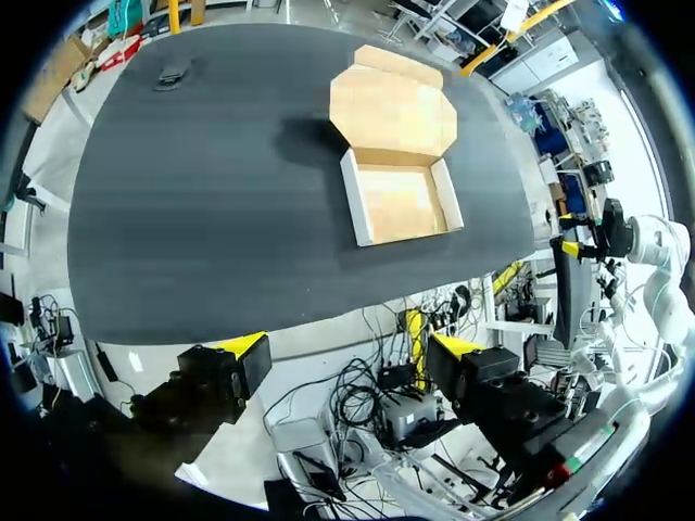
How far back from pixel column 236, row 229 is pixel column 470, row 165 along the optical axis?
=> approx. 204 millimeters
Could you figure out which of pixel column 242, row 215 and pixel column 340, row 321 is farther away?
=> pixel column 340, row 321
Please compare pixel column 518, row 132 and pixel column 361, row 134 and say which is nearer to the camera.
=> pixel column 361, row 134
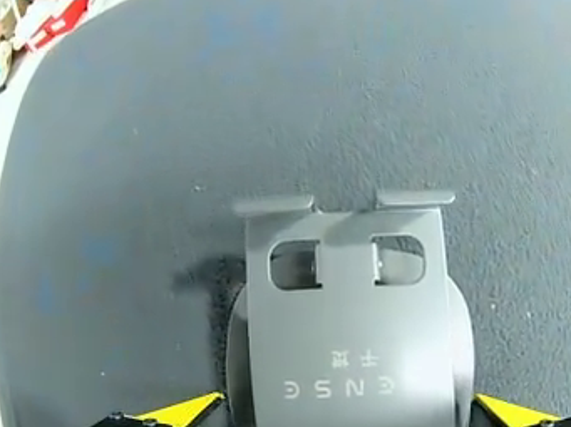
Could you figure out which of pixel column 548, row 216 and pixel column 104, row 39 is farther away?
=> pixel column 104, row 39
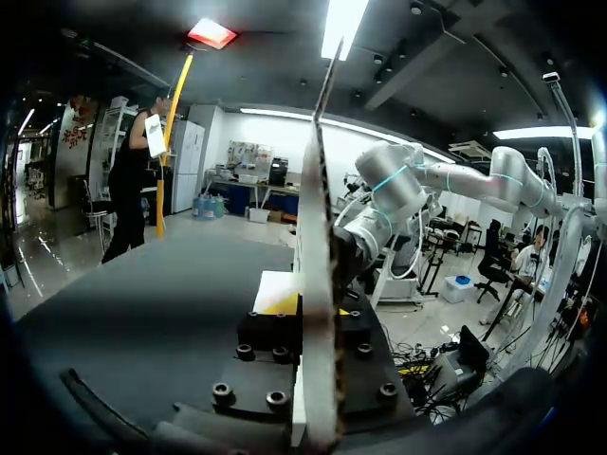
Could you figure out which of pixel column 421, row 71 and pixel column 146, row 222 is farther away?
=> pixel column 146, row 222
